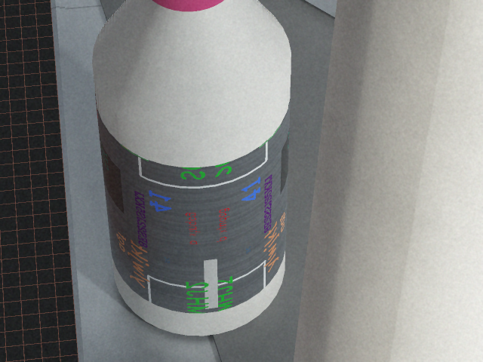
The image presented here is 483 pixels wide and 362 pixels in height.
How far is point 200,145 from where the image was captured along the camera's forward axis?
22.57 inches

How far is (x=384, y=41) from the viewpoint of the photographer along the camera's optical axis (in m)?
0.323

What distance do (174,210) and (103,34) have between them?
0.205ft

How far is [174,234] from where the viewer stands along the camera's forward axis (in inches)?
24.12

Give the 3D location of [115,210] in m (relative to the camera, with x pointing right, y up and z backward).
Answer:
(-0.043, -0.010, -0.626)

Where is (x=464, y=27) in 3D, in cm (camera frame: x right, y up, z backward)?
(3.7, 2.6, -30.9)

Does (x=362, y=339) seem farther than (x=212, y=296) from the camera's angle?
No

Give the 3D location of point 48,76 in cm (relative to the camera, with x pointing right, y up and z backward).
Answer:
(-16.7, 9.1, -159.4)

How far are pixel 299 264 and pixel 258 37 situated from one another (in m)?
0.135

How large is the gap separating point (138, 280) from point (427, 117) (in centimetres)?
33.4

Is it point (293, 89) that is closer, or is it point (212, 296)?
point (212, 296)

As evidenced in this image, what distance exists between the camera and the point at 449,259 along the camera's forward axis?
1.115ft

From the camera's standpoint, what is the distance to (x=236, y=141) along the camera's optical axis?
577 millimetres

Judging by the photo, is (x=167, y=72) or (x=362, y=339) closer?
(x=362, y=339)

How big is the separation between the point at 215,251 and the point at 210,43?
91 mm

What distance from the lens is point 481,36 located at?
12.15 inches

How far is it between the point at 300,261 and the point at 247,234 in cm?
6.5

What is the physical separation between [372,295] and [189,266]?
0.898 feet

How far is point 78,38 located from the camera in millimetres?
750

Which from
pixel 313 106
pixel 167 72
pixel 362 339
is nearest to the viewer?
pixel 362 339

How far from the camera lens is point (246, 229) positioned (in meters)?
0.618

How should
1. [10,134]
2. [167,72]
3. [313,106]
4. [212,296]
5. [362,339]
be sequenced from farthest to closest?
[10,134], [313,106], [212,296], [167,72], [362,339]

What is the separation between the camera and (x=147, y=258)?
630mm
